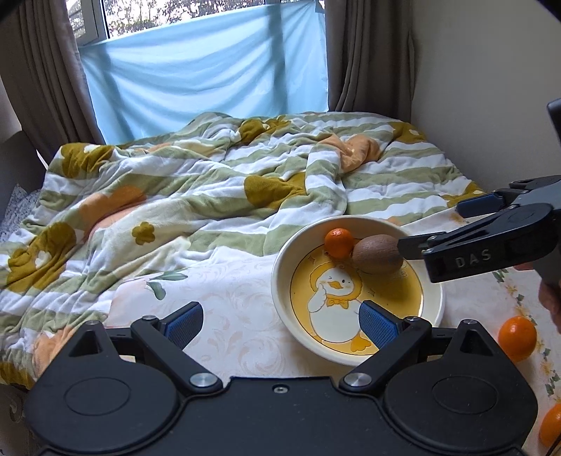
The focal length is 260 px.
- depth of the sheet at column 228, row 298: 12.0 inches
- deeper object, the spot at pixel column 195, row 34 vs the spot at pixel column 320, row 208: The spot at pixel column 195, row 34
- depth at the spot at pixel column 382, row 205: 26.1 inches
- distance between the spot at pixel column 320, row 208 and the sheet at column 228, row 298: 13.4 inches
